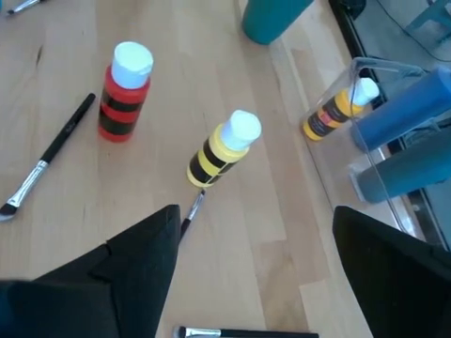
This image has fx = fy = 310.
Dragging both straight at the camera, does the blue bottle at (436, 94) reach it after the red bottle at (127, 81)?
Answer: Yes.
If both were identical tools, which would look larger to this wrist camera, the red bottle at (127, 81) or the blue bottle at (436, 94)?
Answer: The red bottle.
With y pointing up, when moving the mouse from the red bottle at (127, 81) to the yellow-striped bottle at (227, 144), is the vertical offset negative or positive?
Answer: Negative.
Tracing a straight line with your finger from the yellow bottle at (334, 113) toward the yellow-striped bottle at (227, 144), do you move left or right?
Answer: Left.
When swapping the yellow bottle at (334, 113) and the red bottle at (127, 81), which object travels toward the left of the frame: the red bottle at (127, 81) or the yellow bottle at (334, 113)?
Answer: The yellow bottle.
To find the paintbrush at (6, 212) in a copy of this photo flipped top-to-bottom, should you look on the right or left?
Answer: Left.
